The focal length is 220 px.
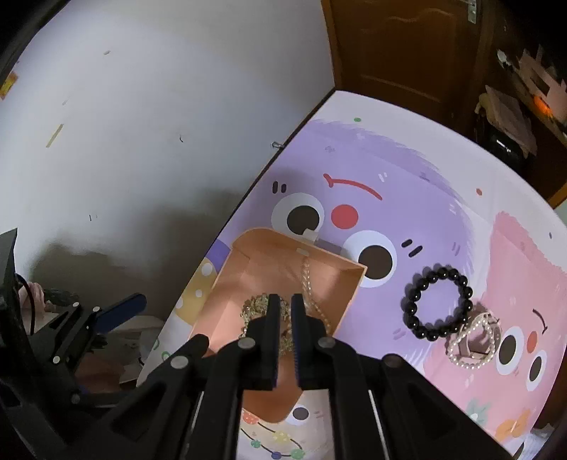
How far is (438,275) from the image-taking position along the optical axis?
0.19 metres

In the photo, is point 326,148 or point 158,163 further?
point 158,163

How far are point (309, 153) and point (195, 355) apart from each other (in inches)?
11.56

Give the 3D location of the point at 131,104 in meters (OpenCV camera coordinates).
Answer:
(-0.408, -0.373, 0.378)

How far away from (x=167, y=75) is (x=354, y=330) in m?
0.73

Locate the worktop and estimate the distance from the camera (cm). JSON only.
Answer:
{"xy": [408, 166], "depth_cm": 25.4}

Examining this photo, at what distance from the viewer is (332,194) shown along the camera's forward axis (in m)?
0.27

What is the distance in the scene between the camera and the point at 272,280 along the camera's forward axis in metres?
0.24

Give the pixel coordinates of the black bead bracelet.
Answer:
[438, 304]

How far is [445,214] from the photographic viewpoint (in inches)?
8.69

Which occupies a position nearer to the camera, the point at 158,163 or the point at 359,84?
the point at 158,163

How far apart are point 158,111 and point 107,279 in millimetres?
563

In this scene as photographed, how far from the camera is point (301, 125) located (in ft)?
3.58

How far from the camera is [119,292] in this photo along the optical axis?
61.2 cm

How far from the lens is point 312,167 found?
0.29m

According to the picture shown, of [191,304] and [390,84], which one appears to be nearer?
[191,304]

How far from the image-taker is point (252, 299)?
23.7 cm

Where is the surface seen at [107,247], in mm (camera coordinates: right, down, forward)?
(-553, 12, 515)

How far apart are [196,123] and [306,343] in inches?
29.12
